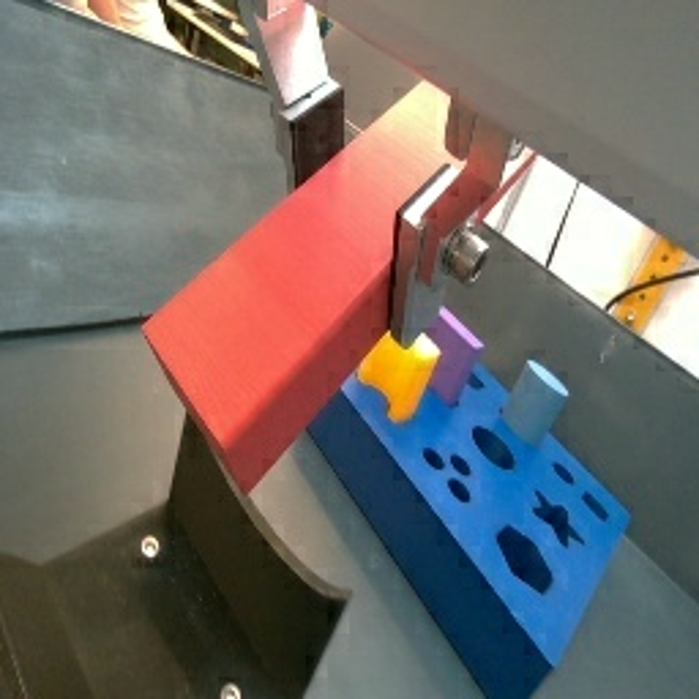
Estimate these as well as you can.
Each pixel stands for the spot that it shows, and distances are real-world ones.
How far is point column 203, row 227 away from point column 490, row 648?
14.7 in
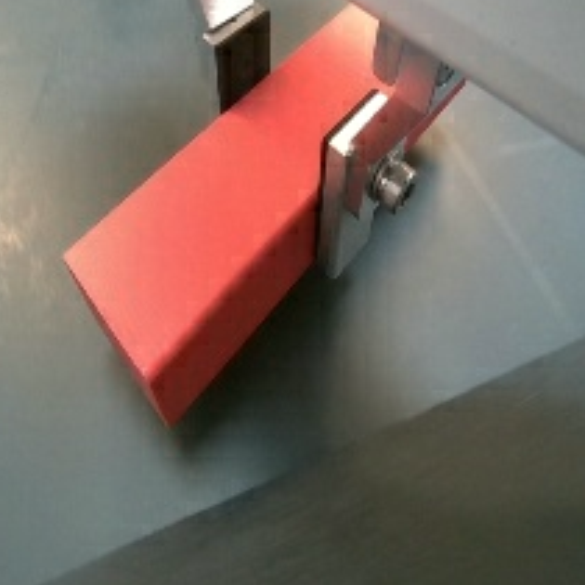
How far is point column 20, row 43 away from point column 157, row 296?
7.0 in
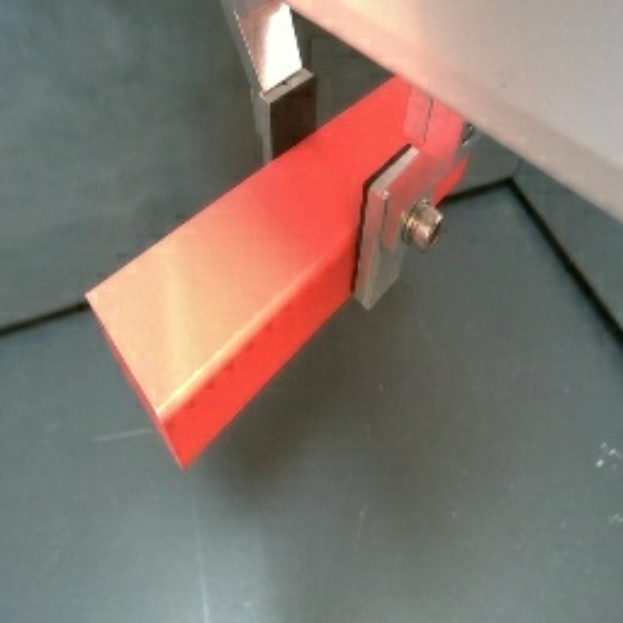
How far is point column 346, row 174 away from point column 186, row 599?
5.9 in
